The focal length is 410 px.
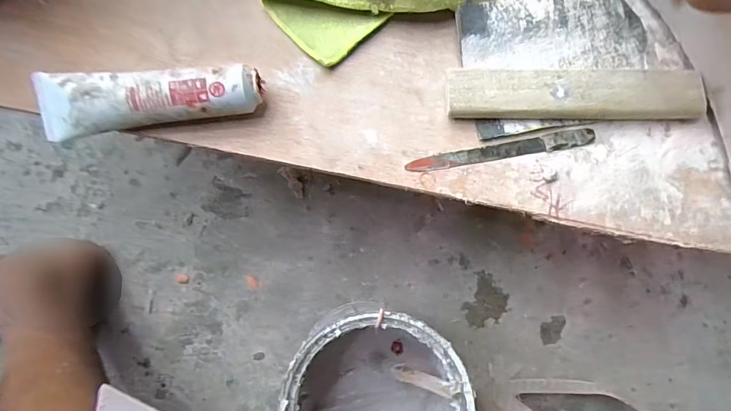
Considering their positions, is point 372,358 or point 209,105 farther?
point 372,358

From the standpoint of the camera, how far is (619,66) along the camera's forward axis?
1.107 feet

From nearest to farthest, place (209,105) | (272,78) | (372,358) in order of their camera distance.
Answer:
(209,105)
(272,78)
(372,358)

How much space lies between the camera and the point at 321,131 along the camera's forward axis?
0.325 m

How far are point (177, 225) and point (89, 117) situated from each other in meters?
0.281

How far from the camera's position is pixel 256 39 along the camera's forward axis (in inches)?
13.36

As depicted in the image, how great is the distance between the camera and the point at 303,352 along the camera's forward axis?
34.7 cm

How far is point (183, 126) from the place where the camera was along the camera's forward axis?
317 mm

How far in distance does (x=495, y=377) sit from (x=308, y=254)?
0.989ft

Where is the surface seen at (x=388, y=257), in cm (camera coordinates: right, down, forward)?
(3.2, 7.3, 57.1)

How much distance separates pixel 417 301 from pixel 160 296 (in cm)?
35.3

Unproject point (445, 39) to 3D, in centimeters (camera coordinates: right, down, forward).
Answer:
(6.6, -13.7, 33.6)

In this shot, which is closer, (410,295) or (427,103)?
(427,103)

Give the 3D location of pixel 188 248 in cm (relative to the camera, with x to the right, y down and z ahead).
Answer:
(-24.3, 6.0, 55.8)

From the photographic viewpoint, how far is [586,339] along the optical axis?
1.826ft

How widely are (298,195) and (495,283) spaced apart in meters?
0.303

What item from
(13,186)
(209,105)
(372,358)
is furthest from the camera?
(13,186)

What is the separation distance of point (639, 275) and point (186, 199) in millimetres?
649

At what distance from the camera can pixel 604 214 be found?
31.5 centimetres

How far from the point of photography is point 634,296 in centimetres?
56.8

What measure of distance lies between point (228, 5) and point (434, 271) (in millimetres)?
408

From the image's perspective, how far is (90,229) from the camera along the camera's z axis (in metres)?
0.551
